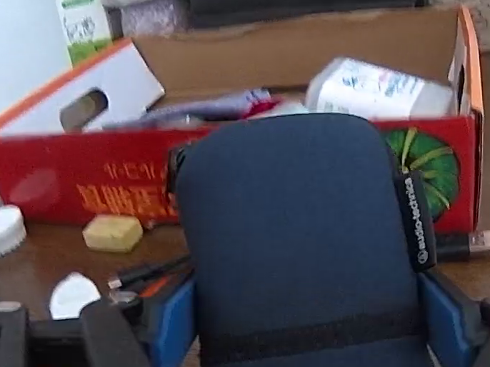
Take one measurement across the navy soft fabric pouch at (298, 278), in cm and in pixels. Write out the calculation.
True size ≈ 5.0 cm
Edges: (197, 292), (410, 264)
Size in the image = √((410 - 197)² + (292 - 264)²) = 215 px
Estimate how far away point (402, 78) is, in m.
0.342
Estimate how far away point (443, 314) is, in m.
0.104
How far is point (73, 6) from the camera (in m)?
0.652
